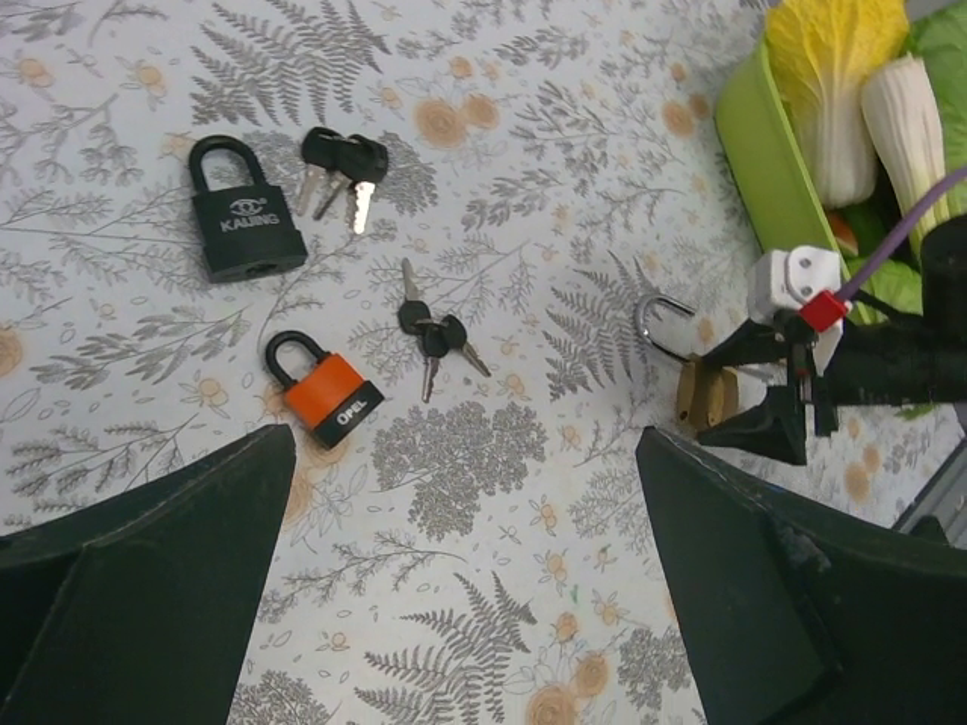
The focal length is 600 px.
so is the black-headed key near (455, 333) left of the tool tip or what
yes
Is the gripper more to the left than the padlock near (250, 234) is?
no
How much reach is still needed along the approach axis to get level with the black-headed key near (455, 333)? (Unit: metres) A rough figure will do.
0.19 m more.
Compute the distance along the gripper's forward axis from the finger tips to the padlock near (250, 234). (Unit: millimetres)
That'd be 191 mm.
